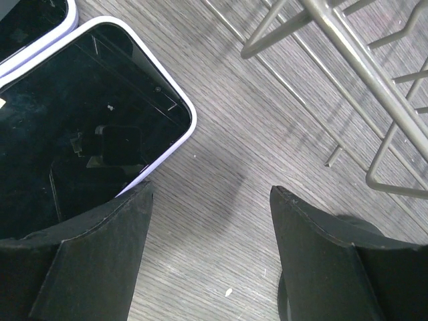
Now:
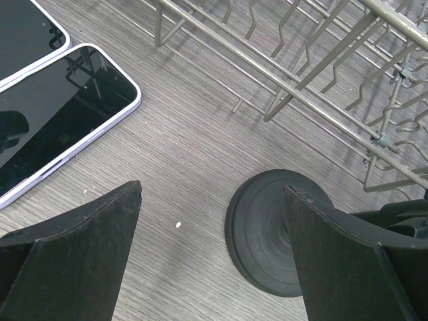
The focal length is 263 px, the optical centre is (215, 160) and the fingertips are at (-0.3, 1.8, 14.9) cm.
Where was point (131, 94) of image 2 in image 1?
[183, 118]
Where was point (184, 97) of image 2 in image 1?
[249, 114]
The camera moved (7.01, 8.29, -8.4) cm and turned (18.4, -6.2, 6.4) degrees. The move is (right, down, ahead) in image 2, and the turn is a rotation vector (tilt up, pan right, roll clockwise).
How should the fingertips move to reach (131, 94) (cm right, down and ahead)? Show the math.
In image 1: (183, 118)
Lens distortion: small
Corrected for the turn = (183, 118) rotated by (-18.4, 6.2, -6.4) degrees = (212, 205)
Parallax in y = 205 - 94 = 111 px
Pixels from centre = 205 - 160 = 45 px
Depth = (focal length · move down - pixels from centre · move ahead) / parallax = (263 · 8.29 - 45 · (-8.4)) / 111 = (2180.27 - (-378)) / 111 = 2558.27 / 111 = 23.0 cm
Right of the camera = (x - centre x) · depth / focal length = (131 - 215) · 23.0 / 263 = -7.3 cm
Down from the camera = (y - centre y) · depth / focal length = (94 - 160) · 23.0 / 263 = -5.8 cm
Offset = (right, down, depth) - fingertips = (-7.3, -5.8, 23.0) - (-0.3, 1.8, 14.9) = (-7.0, -7.6, 8.1) cm
Between the fingers? no
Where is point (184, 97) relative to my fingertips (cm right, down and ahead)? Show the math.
In image 1: (249, 114)
Lens distortion: small
Corrected for the turn = (249, 114) rotated by (-18.4, 6.2, -6.4) degrees = (278, 194)
Parallax in y = 194 - 97 = 97 px
Pixels from centre = 194 - 160 = 34 px
Depth = (focal length · move down - pixels from centre · move ahead) / parallax = (263 · 8.29 - 34 · (-8.4)) / 97 = (2180.27 - (-285.6)) / 97 = 2465.87 / 97 = 25.4 cm
Right of the camera = (x - centre x) · depth / focal length = (184 - 215) · 25.4 / 263 = -3.0 cm
Down from the camera = (y - centre y) · depth / focal length = (97 - 160) · 25.4 / 263 = -6.1 cm
Offset = (right, down, depth) - fingertips = (-3.0, -6.1, 25.4) - (-0.3, 1.8, 14.9) = (-2.7, -7.9, 10.5) cm
Between the fingers? no
